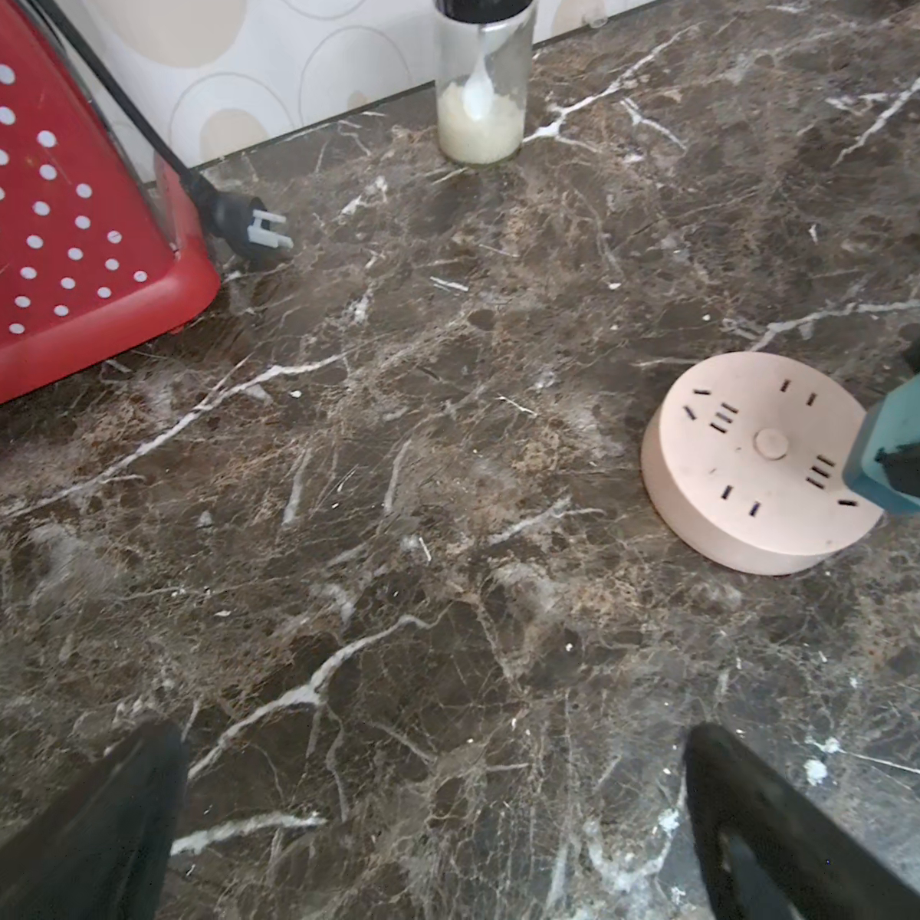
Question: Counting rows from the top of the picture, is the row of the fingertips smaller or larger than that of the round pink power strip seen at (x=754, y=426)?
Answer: larger

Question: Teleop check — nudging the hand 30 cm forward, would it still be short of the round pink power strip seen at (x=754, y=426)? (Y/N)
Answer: N

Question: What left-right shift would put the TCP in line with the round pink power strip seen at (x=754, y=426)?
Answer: 6.1 in right

